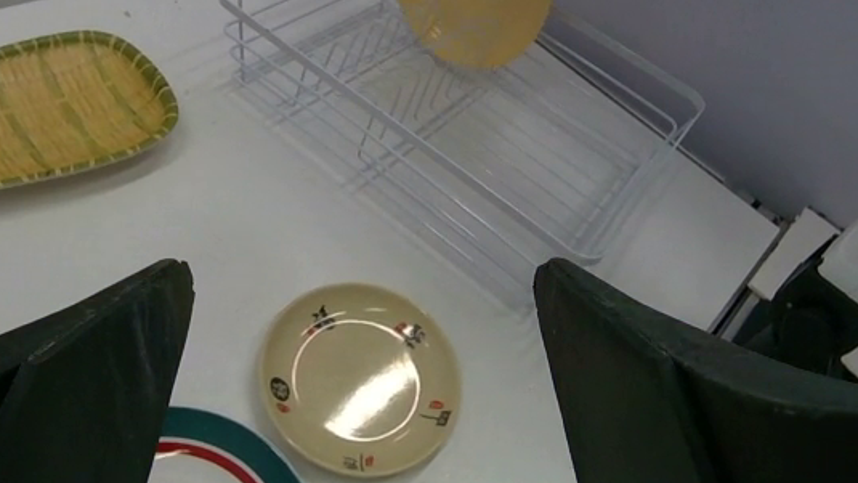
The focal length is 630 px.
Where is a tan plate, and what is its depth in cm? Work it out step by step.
Position in the image: (360, 382)
Edges: (259, 380), (459, 380)
Apparent size = 459 - 259 = 200 px
Real size ~ 15.1 cm
Depth = focal length * real size / apparent size = 630 * 15.1 / 200 = 47.6 cm
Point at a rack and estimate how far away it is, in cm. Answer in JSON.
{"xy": [520, 164], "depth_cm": 67.5}
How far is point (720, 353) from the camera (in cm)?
8.6
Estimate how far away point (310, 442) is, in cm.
42.5
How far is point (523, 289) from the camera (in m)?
0.566
